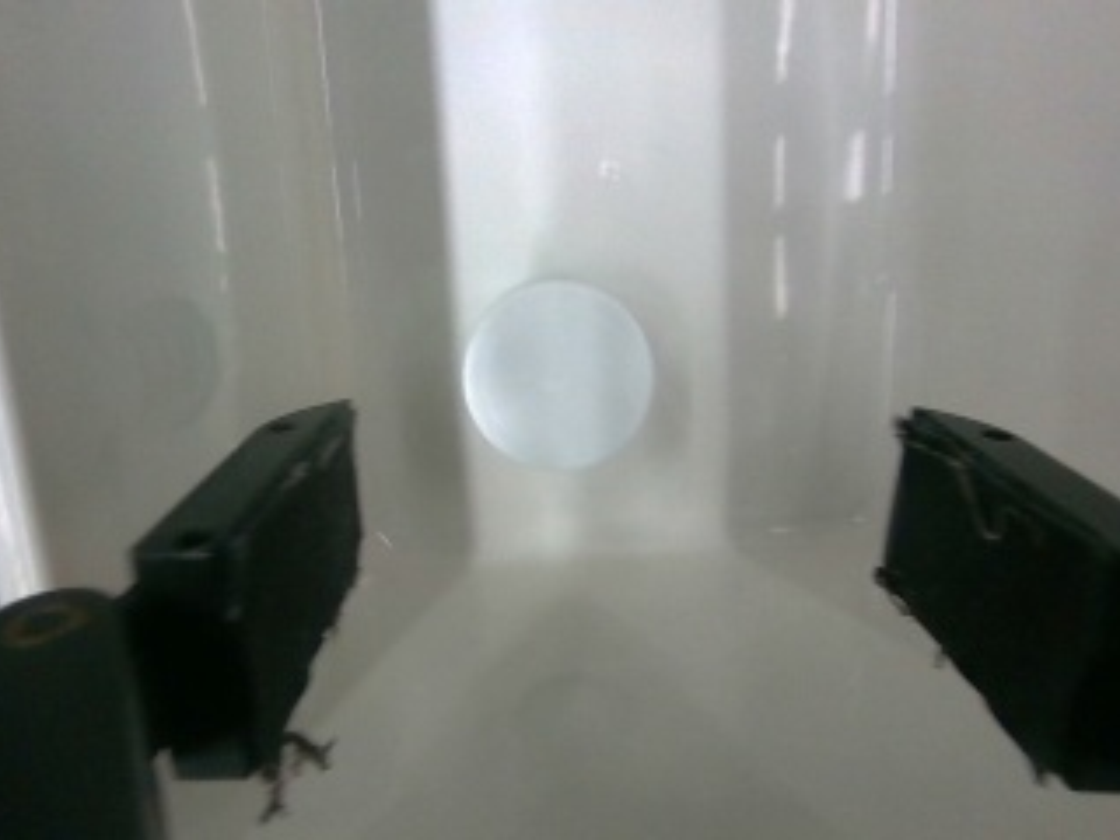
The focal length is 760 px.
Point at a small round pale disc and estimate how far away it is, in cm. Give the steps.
Position in the image: (561, 372)
Endpoints: (463, 376), (652, 376)
Size in the image = 652 - 463 = 189 px
Real size ≈ 5.4 cm
Distance = focal length × real size / size in the image = 760 × 5.4 / 189 = 21.7 cm
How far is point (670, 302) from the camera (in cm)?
21.4
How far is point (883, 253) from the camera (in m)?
0.212
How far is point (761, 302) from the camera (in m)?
0.214
